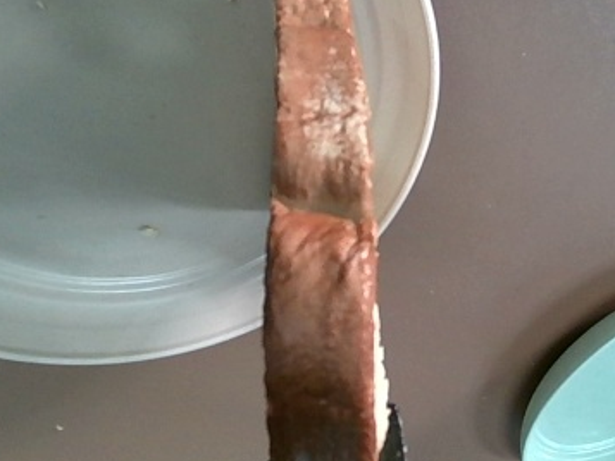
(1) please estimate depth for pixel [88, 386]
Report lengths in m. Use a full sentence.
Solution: The range from the camera to pixel [88, 386] is 0.305 metres.
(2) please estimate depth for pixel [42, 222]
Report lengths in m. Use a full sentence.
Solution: The range from the camera to pixel [42, 222] is 0.241 metres.
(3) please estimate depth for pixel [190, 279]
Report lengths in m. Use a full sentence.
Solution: The range from the camera to pixel [190, 279] is 0.267 metres.
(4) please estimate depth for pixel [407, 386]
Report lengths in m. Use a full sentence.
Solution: The range from the camera to pixel [407, 386] is 0.370 metres.
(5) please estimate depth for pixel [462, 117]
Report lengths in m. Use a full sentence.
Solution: The range from the camera to pixel [462, 117] is 0.264 metres.
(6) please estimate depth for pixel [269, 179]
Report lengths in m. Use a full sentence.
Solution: The range from the camera to pixel [269, 179] is 0.251 metres.
